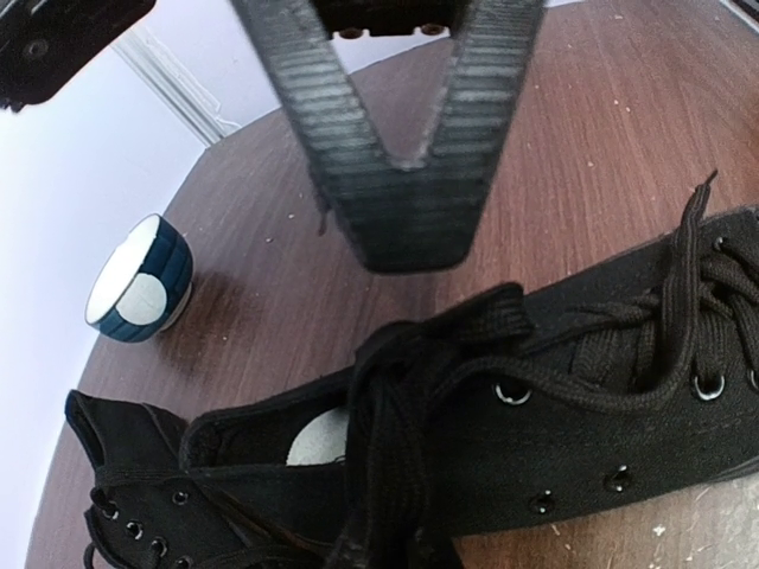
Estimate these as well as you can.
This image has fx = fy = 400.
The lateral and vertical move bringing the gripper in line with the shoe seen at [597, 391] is 4.3 cm to the right and 3.7 cm up.
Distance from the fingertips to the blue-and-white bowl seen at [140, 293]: 25.4 cm.
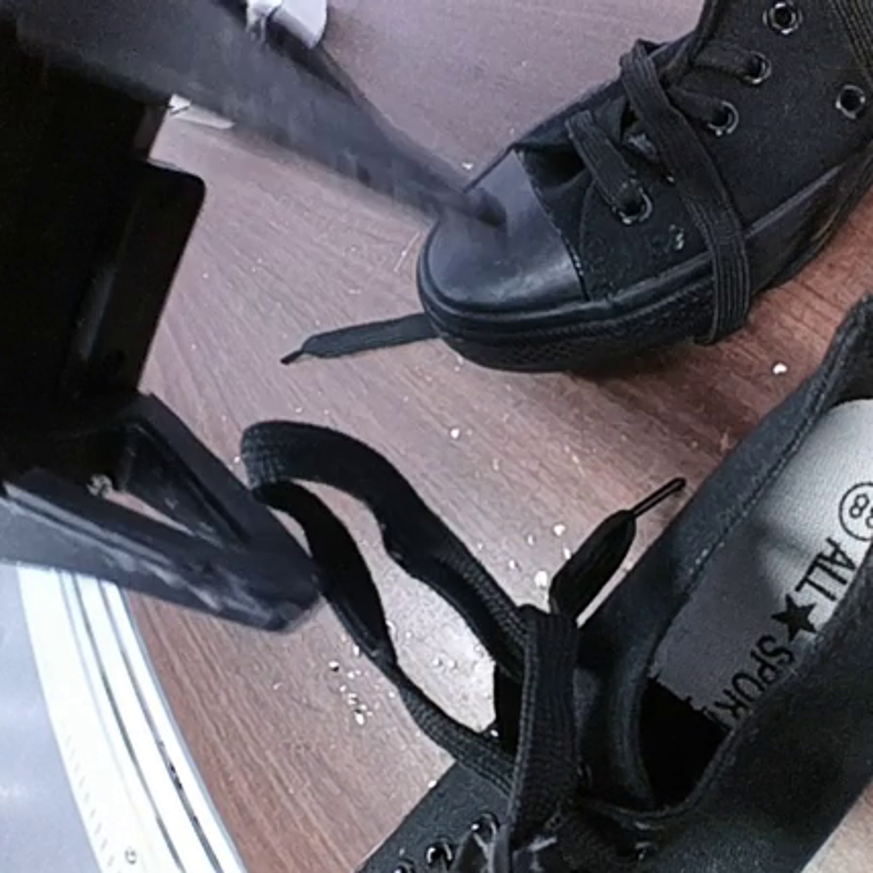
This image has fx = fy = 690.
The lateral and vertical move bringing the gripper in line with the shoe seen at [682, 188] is 4.2 cm to the right and 9.1 cm up.
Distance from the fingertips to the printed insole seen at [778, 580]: 8.6 cm.
